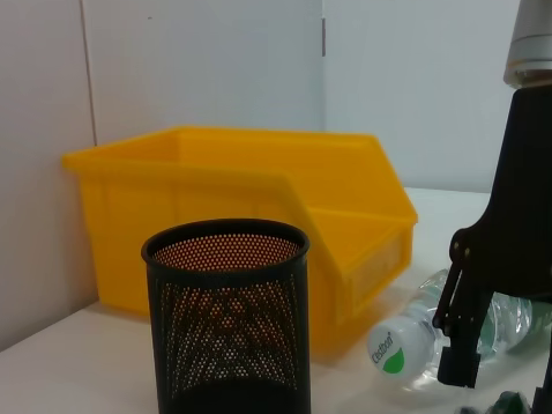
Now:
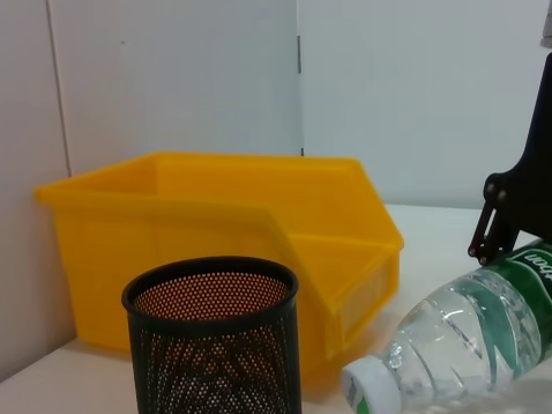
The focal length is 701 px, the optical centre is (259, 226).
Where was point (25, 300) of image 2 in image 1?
[50, 261]
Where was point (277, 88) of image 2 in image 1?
[300, 69]
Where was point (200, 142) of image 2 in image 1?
[222, 119]
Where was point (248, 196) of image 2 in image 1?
[267, 169]
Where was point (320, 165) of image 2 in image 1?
[338, 140]
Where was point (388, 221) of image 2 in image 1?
[403, 196]
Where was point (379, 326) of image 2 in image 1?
[391, 299]
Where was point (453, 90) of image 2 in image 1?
[475, 75]
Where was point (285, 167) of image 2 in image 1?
[304, 141]
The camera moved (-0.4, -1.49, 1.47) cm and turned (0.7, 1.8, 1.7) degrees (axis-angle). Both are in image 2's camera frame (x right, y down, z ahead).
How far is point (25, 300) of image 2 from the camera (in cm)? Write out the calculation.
Same point in image 1: (50, 261)
Lens distortion: small
With the camera's turn undone = (50, 261) rotated by (-0.7, -1.8, -1.7) degrees = (27, 277)
Disparity in y = 277 − 300 = -23 px
Pixels from centre = 277 − 226 = 51 px
Depth = (focal length × move down − pixels from centre × move ahead) / disparity = (701 × (-1.49) − 51 × 1.47) / (-23) = (-1044.49 − 74.97) / (-23) = -1119.46 / (-23) = 48.7 cm
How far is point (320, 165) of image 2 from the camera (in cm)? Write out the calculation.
Same point in image 1: (338, 140)
Lens distortion: small
With the camera's turn undone = (338, 140) rotated by (-0.7, -1.8, -1.7) degrees = (313, 147)
Disparity in y = 147 − 165 = -18 px
Pixels from centre = 147 − 226 = -79 px
Depth = (focal length × move down − pixels from centre × move ahead) / disparity = (701 × (-1.49) − (-79) × 1.47) / (-18) = (-1044.49 − (-116.13)) / (-18) = -928.36 / (-18) = 51.6 cm
